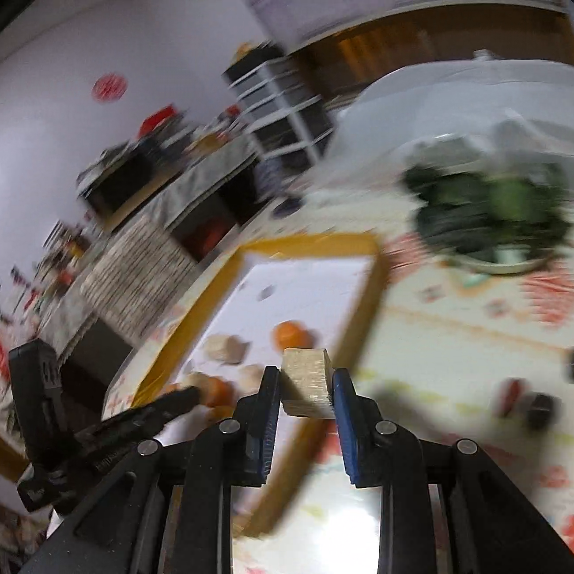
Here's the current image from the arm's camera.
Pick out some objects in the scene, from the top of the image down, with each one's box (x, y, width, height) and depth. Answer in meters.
red bag: [138, 104, 39, 35]; 1.166 m
green leafy vegetable: [402, 164, 169, 97]; 0.209 m
yellow-rimmed white tray: [132, 234, 256, 302]; 0.313 m
orange fruit: [272, 321, 40, 30]; 0.248 m

